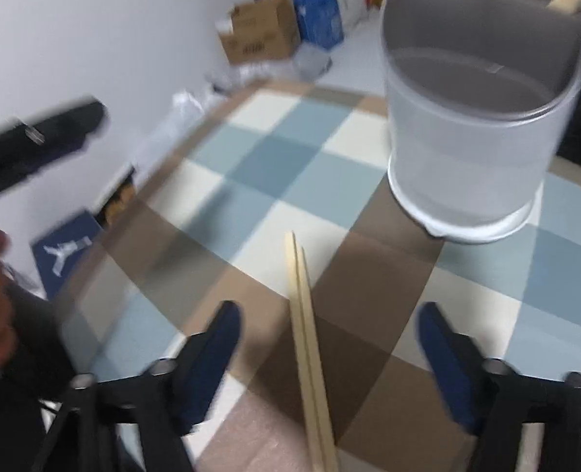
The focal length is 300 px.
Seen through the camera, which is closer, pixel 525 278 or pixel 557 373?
pixel 557 373

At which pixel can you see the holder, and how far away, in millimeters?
(478,131), 99 millimeters

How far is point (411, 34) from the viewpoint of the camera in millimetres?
128

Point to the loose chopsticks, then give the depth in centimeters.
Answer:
[308, 355], 16.6 centimeters

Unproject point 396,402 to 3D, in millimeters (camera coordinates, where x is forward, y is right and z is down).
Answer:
(138, 55, 92)

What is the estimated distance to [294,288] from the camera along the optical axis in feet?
0.624

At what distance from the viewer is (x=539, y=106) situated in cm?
8.1

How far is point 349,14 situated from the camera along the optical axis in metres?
1.129

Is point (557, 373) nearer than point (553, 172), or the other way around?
point (557, 373)

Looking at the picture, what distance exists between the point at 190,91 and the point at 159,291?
1016 millimetres

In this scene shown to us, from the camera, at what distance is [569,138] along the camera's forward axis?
0.806 feet

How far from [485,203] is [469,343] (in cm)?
9.6

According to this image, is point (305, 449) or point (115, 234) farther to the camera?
point (115, 234)

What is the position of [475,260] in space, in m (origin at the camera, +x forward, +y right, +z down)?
(0.165, 0.117, 0.016)

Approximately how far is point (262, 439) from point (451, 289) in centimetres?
14.6

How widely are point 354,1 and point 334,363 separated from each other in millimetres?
1535

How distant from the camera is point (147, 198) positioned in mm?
279

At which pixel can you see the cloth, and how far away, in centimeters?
[274, 160], 25.9 centimeters

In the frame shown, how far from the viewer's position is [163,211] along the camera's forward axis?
0.862 ft

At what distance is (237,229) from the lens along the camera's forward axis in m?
0.230
